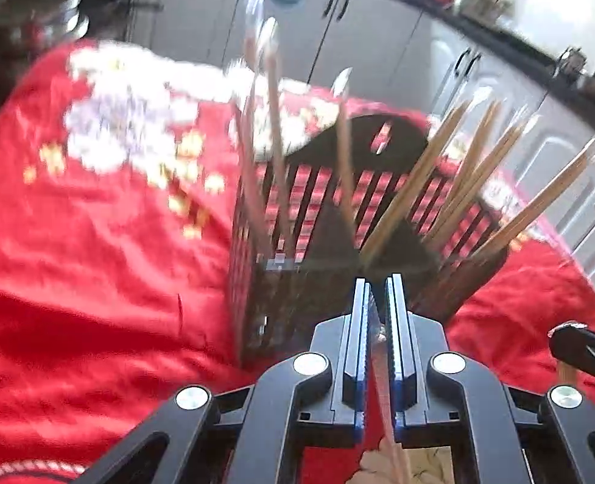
**Judging from the image, how far is pixel (208, 72) from pixel (189, 188)? Measure in centimeters. Roughly is fine. Number only.**
27

**Judging from the image, how far is pixel (533, 214) from pixel (149, 75)? Measure in centimeters. Roughly is fine. Number only.**
49

**Judging from the image, how far is pixel (126, 292) from pixel (139, 115)? Measure in centimeters. Roughly is fine. Number only.**
24

**From where this photo was taken, how far away is pixel (139, 115)? Measure in centimeters. Roughly is fine. Number only.**
40

**Report the depth value at pixel (208, 72). Measure in centimeters. Roughly is fine. Number only.**
52

**Depth comparison between pixel (189, 188) and pixel (149, 75): which is farther?**
pixel (149, 75)

**Which of pixel (533, 214) or pixel (126, 292) is the shorter distance from the camera?**
pixel (533, 214)

**What's the depth to pixel (281, 166)? Measure in centimeters. Roughly is fine. Number only.**
22

